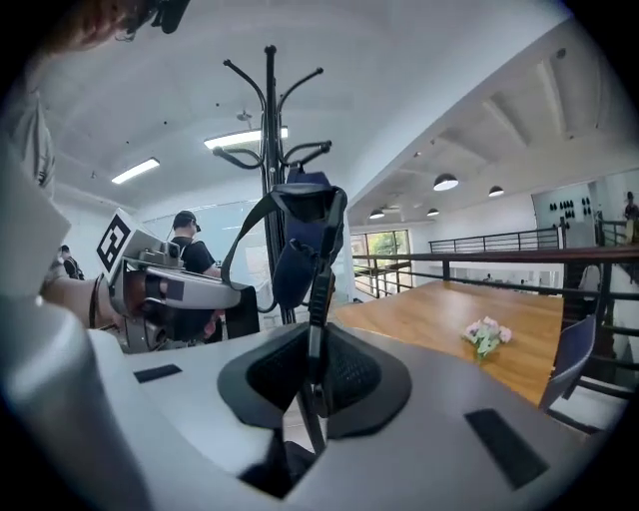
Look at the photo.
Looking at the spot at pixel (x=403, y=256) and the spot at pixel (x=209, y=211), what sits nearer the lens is the spot at pixel (x=403, y=256).
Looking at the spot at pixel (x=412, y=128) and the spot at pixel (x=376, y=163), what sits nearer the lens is the spot at pixel (x=412, y=128).
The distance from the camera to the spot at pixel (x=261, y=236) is 2.76 m.
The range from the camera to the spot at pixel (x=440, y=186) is 2.23 m.
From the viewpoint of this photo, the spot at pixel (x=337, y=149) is 2.58 m away.
